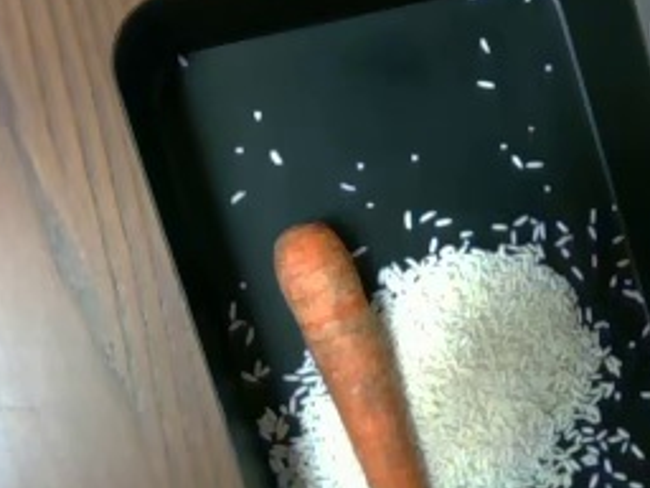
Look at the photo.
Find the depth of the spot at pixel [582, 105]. Roughly 33.8 cm.
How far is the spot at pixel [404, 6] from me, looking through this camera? Roughly 33.0 cm.
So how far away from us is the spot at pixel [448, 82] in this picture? Roughly 33.1 cm.
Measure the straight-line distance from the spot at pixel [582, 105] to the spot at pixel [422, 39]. Roughly 7.3 cm.
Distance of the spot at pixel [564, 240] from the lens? Roughly 33.4 cm.
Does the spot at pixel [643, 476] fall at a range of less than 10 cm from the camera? Nope.
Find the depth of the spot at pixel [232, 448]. Roughly 31.4 cm.
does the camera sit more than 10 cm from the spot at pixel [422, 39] Yep.
